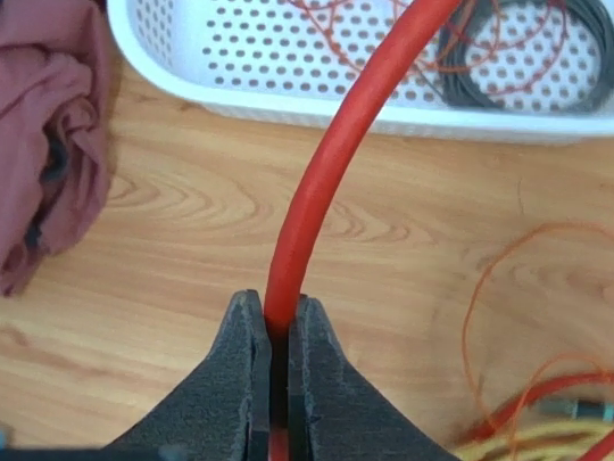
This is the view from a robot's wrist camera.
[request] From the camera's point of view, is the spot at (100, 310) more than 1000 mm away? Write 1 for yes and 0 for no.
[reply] 0
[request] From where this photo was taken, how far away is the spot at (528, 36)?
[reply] Along the camera's viewing axis, the spot at (528, 36) is 505 mm out.
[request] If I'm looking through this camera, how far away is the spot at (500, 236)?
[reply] The distance between the camera and the spot at (500, 236) comes out to 481 mm.
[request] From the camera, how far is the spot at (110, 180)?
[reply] In camera coordinates, the spot at (110, 180) has a depth of 499 mm.
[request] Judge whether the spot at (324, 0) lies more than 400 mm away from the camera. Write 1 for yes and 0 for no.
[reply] 1
